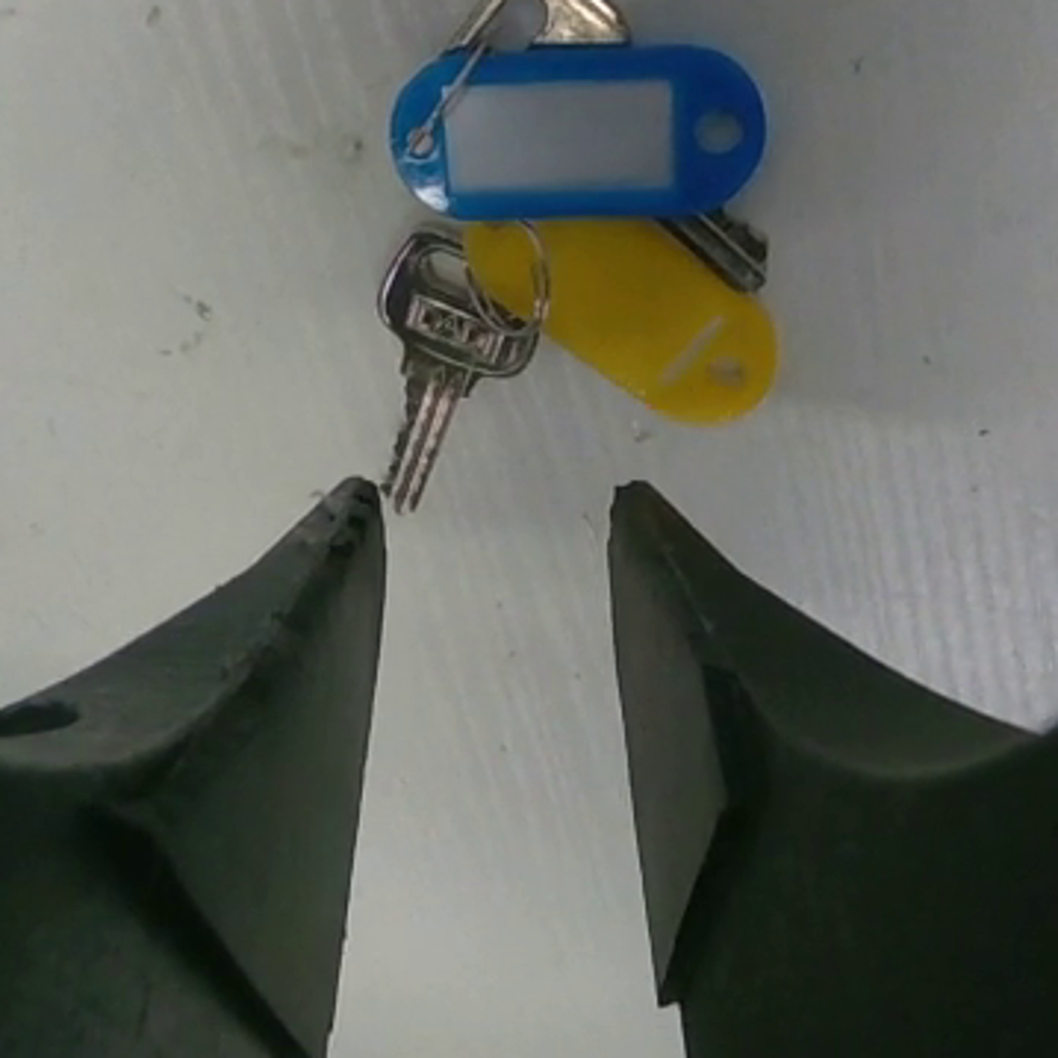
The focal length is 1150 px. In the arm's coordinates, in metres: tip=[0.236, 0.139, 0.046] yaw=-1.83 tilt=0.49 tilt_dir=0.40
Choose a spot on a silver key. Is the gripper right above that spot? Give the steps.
Silver key: at (455, 334)
Going straight down, the gripper lands at: (559, 399)
Gap right in the picture ≈ -0.016 m
Gap up in the picture ≈ 0.009 m
Picture right, in the arm's axes = (cos(yaw), sin(yaw)) = (cos(-1.83), sin(-1.83)) = (-0.256, -0.967)
Picture up, in the arm's axes = (-sin(yaw), cos(yaw)) = (0.967, -0.256)
Move = gap right × picture right + gap up × picture up = -0.016 × (-0.256, -0.967) + 0.009 × (0.967, -0.256) = (0.013, 0.013) m
Goal = tip + move = (0.236, 0.139) + (0.013, 0.013) = (0.249, 0.152) m
Length of the move = √(0.013² + 0.013²) = 0.018 m
Lined up (within 0.02 m)? 0.018 < 0.02, so yes
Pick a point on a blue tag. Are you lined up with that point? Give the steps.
Blue tag: at (599, 128)
Going straight down, the gripper lands at: (559, 399)
Gap right in the picture ≈ 0.006 m
Gap up in the picture ≈ 0.044 m
Picture right, in the arm's axes = (cos(yaw), sin(yaw)) = (cos(-1.83), sin(-1.83)) = (-0.256, -0.967)
Picture up, in the arm's axes = (-sin(yaw), cos(yaw)) = (0.967, -0.256)
Move = gap right × picture right + gap up × picture up = 0.006 × (-0.256, -0.967) + 0.044 × (0.967, -0.256) = (0.041, -0.017) m
Goal = tip + move = (0.236, 0.139) + (0.041, -0.017) = (0.277, 0.122) m
Length of the move = √(0.041² + (-0.017)²) = 0.044 m
Lined up (within 0.02 m)? 0.044 ≥ 0.02, so no
